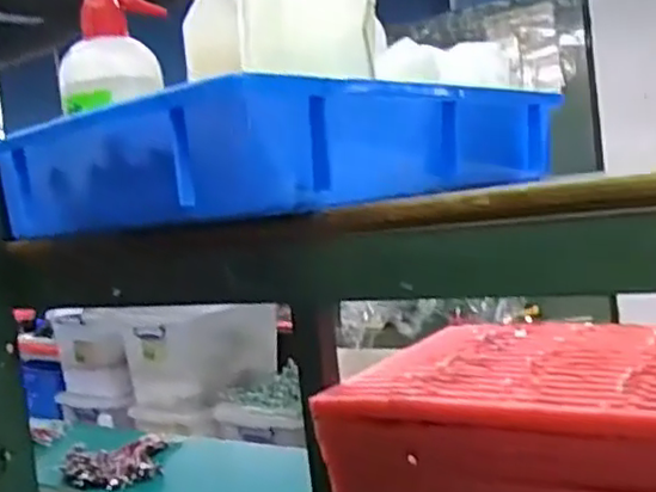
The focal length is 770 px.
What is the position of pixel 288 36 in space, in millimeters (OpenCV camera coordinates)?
(-26, -136, 500)

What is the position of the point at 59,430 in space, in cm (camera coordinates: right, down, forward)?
(-64.3, 44.2, 183.7)

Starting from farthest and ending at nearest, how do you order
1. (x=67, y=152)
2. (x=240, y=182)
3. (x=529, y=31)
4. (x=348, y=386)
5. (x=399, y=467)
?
(x=529, y=31)
(x=348, y=386)
(x=399, y=467)
(x=67, y=152)
(x=240, y=182)

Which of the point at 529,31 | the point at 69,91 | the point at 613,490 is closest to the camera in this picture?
the point at 69,91

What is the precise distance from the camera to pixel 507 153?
65.3cm

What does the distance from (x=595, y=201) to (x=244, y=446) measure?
150.4cm

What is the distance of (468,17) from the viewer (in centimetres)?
248.3

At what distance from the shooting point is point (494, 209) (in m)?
0.401

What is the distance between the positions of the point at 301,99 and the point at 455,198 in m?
0.105

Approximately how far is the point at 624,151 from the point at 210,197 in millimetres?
2005

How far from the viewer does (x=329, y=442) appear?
939mm

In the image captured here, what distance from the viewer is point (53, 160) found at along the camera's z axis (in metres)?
0.539

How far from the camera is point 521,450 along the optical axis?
824 millimetres

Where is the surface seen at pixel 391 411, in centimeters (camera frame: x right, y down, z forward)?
(7.3, 19.2, 89.4)

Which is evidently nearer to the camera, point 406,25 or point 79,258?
point 79,258

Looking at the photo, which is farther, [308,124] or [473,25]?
[473,25]

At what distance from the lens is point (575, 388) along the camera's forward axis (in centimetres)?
85.4

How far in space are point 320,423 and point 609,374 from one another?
344 millimetres

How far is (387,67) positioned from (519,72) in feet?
6.555

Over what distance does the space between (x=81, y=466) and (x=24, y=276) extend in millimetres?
923

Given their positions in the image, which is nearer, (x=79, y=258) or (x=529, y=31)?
(x=79, y=258)

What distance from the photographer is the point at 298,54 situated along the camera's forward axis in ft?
1.655

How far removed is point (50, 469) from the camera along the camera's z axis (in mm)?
1709
